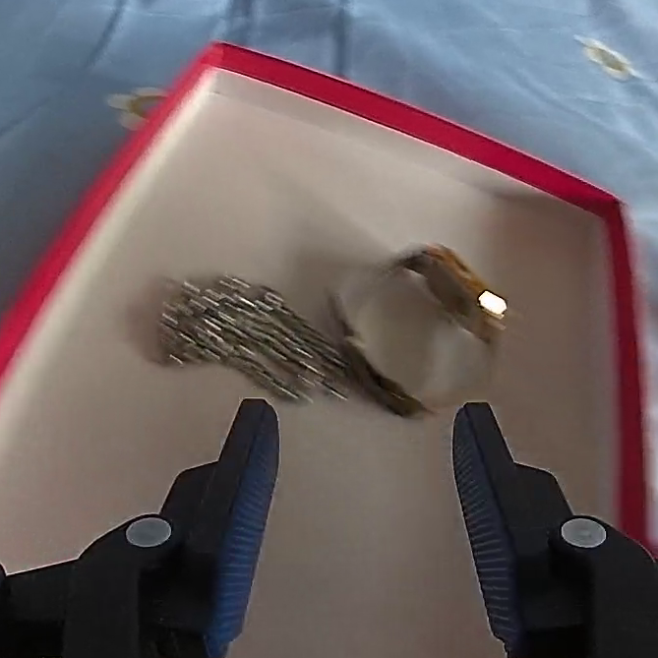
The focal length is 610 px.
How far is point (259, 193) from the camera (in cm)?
24.8
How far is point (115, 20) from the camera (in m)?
0.31
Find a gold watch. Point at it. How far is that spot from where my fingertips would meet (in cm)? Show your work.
Where the fingertips would meet: pixel (363, 424), depth: about 13.1 cm
Gold watch: pixel (428, 332), depth: about 23.1 cm
Ahead = object depth - fingertip depth = 23.1 - 13.1 = 10.0 cm
Right of the fingertips: about 2.4 cm
Down from the fingertips: about -0.9 cm
Distance = sqrt(ahead^2 + right^2 + down^2) = sqrt(10.0^2 + 2.4^2 + (-0.9)^2) = 10.3 cm
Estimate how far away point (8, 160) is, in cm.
21.2
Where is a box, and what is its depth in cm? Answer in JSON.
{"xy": [629, 328], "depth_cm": 23.4}
